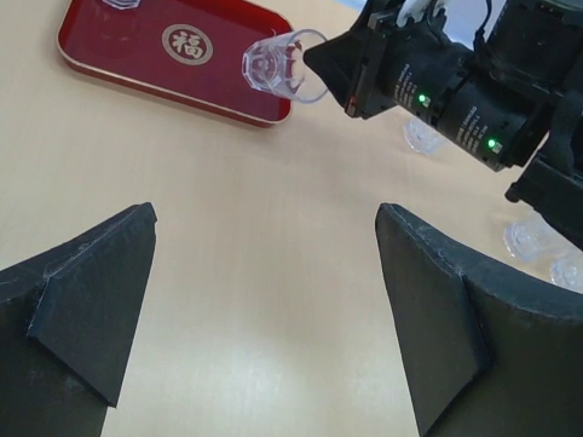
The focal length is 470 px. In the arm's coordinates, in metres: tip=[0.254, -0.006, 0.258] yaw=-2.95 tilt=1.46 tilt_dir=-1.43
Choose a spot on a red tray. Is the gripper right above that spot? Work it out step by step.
Red tray: at (177, 46)
Spot straight below the gripper: (130, 353)
Offset right in the picture: about -0.002 m
Offset up in the picture: about 0.307 m
Picture right, in the arm's axes = (cos(yaw), sin(yaw)) = (cos(-2.95), sin(-2.95)) = (-0.982, -0.190)
Picture up, in the arm's axes = (-sin(yaw), cos(yaw)) = (0.190, -0.982)
Move = offset right * picture right + offset up * picture up = -0.002 * (-0.982, -0.190) + 0.307 * (0.190, -0.982) = (0.060, -0.301) m
Target = tip + move = (0.254, -0.006) + (0.060, -0.301) = (0.314, -0.307) m
Length of the move = sqrt(0.060^2 + (-0.301)^2) = 0.307 m
Lined up (within 0.02 m)? 0.307 >= 0.02, so no
